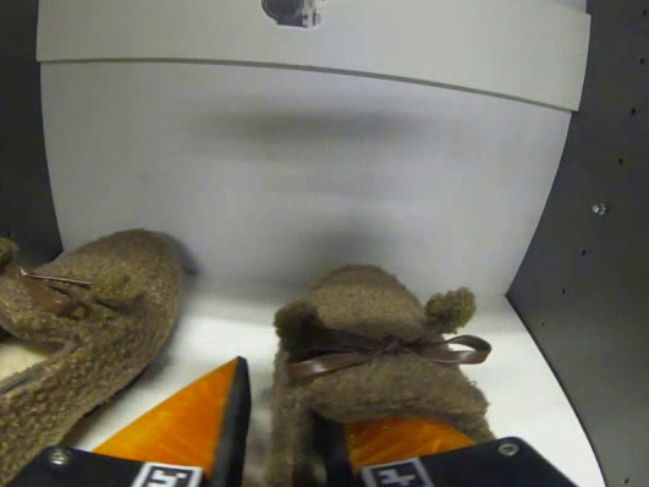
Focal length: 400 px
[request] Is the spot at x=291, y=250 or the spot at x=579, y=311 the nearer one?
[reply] spot at x=579, y=311
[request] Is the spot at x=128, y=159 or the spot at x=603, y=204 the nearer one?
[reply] spot at x=603, y=204
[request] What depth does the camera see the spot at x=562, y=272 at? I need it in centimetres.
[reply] 21.0
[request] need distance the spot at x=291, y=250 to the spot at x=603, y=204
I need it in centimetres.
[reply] 18.7
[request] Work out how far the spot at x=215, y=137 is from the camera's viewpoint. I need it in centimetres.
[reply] 20.5
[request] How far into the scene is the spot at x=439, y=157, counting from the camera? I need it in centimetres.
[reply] 21.4
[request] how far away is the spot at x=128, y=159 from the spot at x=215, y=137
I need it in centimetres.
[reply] 5.7
